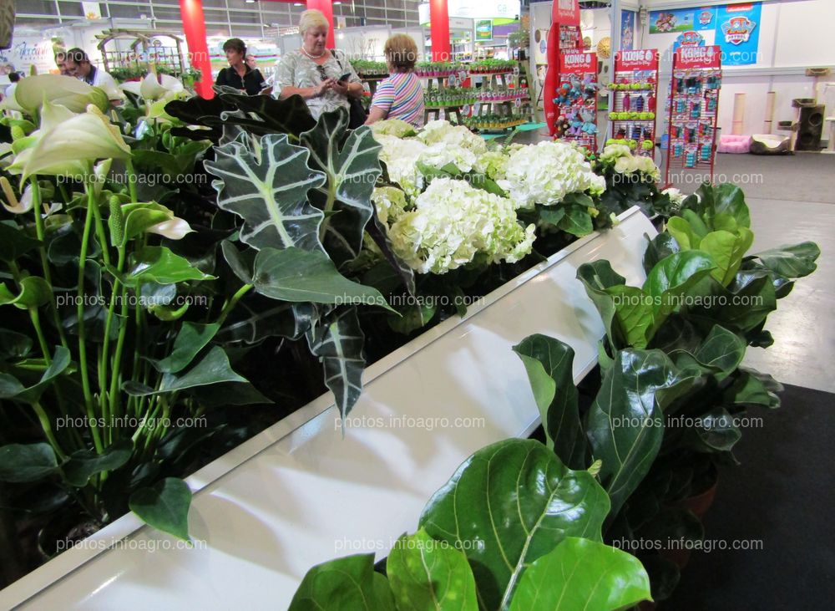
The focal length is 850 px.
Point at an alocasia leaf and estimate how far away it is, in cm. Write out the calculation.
Position in the image: (343, 182)
Edge pixels: (340, 109), (346, 261)
Apparent size = sqrt((346 - 340)^2 + (261 - 109)^2) = 152 px
Physical size ≈ 25.9 cm
Depth = focal length * physical size / apparent size = 850 * 25.9 / 152 = 144.8 cm
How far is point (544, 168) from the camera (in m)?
2.099
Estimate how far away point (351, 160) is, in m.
1.435
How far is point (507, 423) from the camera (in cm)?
161.2
